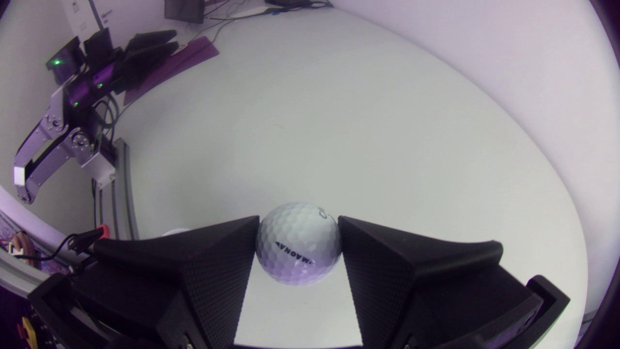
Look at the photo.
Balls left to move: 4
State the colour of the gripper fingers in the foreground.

black

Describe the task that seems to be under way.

picking up or placing a ball

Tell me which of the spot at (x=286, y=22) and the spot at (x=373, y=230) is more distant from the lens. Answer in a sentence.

Given the spot at (x=286, y=22) and the spot at (x=373, y=230), the farther one from the lens is the spot at (x=286, y=22).

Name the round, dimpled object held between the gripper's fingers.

a golf ball

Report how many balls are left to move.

There are 4 balls left to move.

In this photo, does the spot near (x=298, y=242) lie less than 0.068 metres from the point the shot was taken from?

No.

